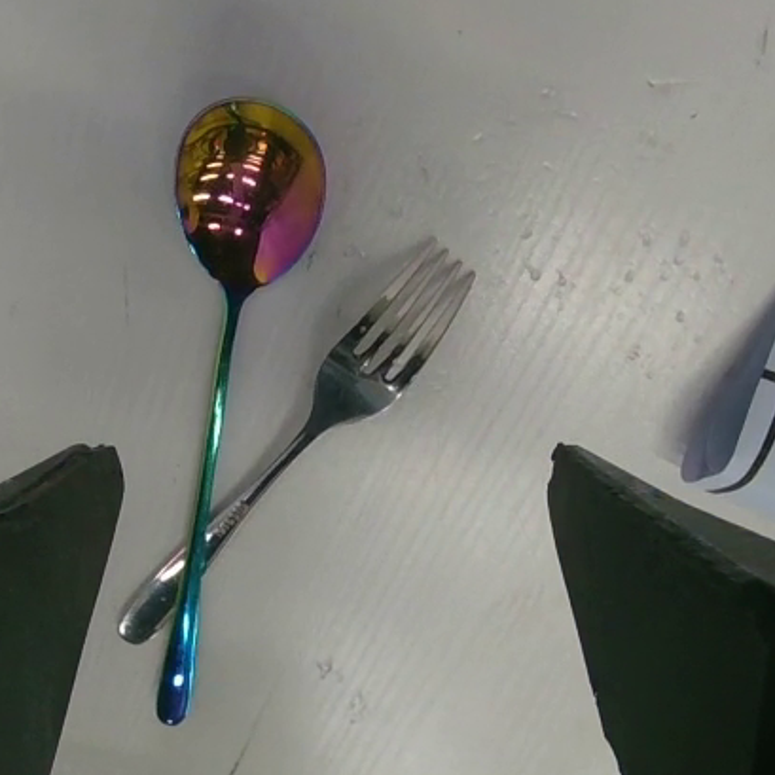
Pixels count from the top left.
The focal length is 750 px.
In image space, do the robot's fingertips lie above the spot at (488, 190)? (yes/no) No.
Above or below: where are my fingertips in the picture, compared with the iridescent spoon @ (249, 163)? Below.
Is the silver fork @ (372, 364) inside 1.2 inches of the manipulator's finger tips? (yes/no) No.
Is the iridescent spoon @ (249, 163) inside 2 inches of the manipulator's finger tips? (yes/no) No.
